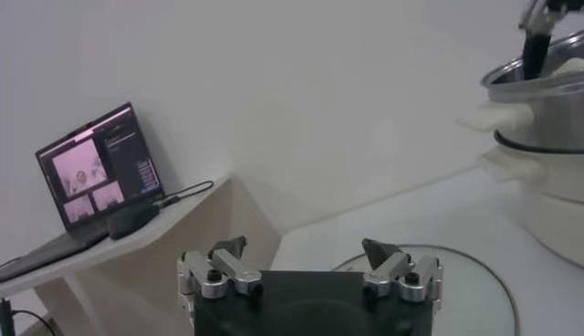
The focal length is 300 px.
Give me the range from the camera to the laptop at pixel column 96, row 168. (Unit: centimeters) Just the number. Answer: 78.9
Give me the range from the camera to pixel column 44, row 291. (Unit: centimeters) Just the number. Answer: 79.3
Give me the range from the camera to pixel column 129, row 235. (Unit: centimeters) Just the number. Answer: 49.4
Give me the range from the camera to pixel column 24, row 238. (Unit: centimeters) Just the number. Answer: 95.1
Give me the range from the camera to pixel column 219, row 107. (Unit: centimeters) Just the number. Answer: 72.3
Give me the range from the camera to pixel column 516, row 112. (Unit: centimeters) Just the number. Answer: 28.8
